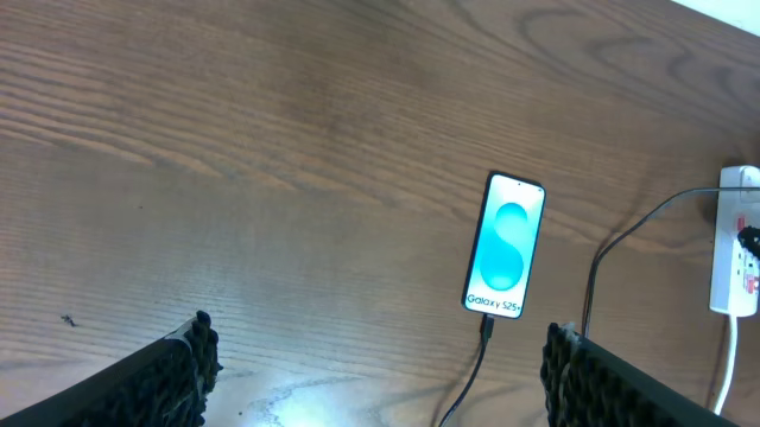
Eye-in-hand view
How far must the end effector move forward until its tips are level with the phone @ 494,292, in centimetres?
Looks like 28 centimetres.

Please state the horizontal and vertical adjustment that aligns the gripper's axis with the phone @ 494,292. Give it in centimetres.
You'd move 13 centimetres right and 20 centimetres down.

